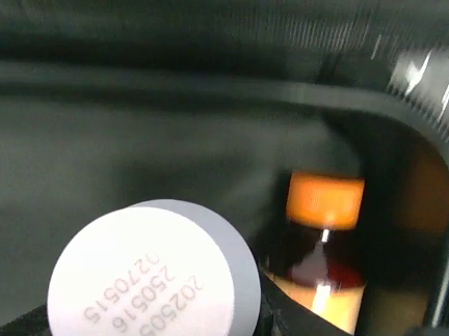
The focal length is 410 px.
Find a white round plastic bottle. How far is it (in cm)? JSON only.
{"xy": [155, 288], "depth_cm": 7.7}
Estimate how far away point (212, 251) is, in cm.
7.8
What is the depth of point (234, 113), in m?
0.18
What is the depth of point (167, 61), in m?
0.10
